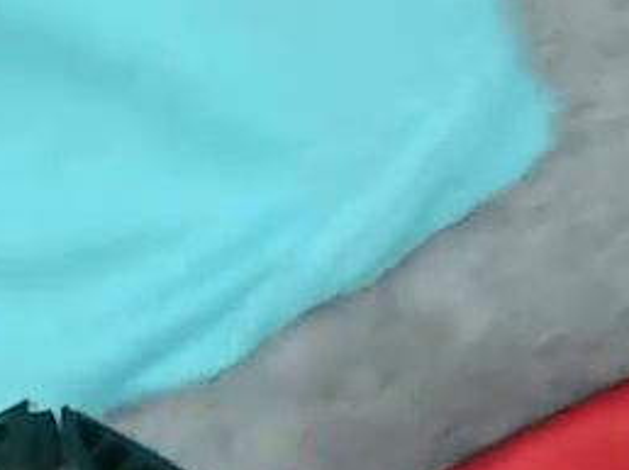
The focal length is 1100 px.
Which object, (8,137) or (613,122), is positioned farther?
(613,122)

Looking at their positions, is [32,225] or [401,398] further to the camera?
[401,398]

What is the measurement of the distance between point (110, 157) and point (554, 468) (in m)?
0.119

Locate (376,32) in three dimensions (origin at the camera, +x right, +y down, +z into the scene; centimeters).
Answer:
(1.1, -3.9, 22.1)

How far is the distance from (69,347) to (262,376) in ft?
0.140

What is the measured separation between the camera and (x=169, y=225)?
22.3cm

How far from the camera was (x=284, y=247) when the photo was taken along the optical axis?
0.758ft

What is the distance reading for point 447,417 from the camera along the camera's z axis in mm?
255

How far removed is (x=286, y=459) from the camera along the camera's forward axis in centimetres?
24.9

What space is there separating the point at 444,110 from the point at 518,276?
0.136 feet

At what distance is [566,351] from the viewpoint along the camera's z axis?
257mm

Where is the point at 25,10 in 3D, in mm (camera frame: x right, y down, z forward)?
(-53, -42, 202)

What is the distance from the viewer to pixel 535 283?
249mm

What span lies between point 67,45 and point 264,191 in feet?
0.162

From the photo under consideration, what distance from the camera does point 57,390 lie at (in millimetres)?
229

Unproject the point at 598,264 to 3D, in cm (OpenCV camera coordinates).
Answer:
(6.0, 0.7, 25.1)

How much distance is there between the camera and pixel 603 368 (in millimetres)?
261

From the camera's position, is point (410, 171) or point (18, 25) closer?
point (18, 25)

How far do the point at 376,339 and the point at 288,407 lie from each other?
2.4 centimetres

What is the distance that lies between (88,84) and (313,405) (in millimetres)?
87

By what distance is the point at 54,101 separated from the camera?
20.9cm
